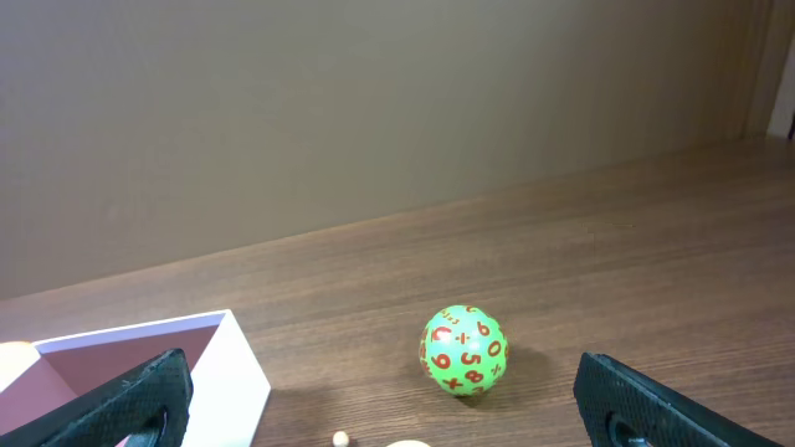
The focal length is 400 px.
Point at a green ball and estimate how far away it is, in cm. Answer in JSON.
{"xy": [465, 342], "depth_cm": 27.7}
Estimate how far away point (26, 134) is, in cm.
56.8
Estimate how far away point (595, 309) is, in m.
0.36
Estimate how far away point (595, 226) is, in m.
0.48
